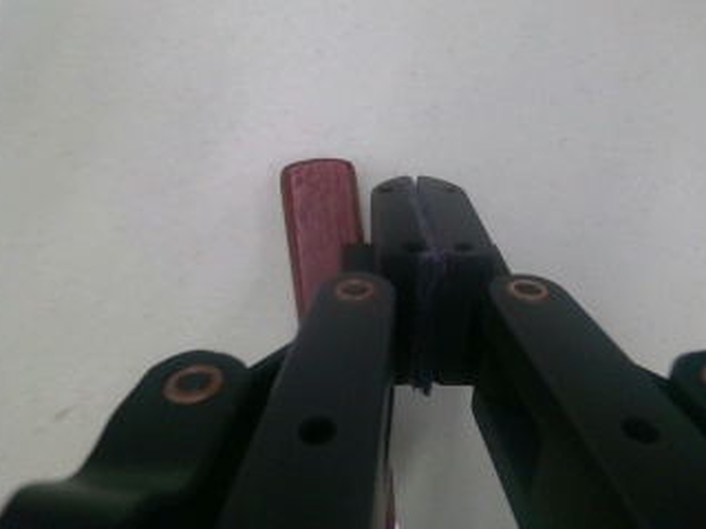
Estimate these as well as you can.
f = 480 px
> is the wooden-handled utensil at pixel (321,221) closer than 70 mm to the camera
No.
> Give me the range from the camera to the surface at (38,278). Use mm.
Approx. 99 mm.
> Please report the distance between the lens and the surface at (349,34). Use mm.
Approx. 113 mm.
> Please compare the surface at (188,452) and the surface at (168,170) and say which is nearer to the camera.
The surface at (188,452).
